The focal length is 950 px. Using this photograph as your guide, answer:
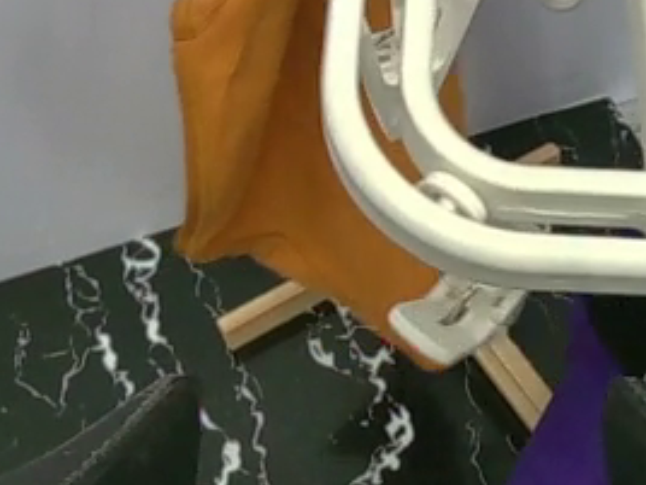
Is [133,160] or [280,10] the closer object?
[280,10]

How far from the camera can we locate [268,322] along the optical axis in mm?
633

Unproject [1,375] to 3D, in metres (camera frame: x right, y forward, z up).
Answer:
(-0.212, 0.642, -0.088)

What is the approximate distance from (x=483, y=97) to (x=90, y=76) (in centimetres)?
28.2

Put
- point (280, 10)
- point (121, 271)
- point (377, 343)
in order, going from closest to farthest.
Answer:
1. point (280, 10)
2. point (377, 343)
3. point (121, 271)

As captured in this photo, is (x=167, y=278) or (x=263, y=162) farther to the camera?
(x=167, y=278)

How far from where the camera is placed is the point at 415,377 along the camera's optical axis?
60.8cm

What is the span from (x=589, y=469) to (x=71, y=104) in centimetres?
37.1

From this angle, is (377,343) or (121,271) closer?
(377,343)

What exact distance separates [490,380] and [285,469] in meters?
0.142

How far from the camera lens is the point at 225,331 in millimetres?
623

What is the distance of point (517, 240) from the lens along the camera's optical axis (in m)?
0.158

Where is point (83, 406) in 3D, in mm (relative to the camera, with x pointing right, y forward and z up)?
(-154, 623, -106)

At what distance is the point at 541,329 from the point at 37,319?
0.343m

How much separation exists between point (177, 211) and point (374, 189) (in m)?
0.536

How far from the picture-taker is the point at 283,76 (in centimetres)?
29.9

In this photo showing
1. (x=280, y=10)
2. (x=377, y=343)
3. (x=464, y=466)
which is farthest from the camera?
(x=377, y=343)

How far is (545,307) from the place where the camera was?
628mm

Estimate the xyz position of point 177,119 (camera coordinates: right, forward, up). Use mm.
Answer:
(-91, 613, 78)

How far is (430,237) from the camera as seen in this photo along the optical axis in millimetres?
159

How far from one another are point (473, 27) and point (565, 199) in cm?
49.3

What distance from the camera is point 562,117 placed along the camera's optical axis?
2.369ft

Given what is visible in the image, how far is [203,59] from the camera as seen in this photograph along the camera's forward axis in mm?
283
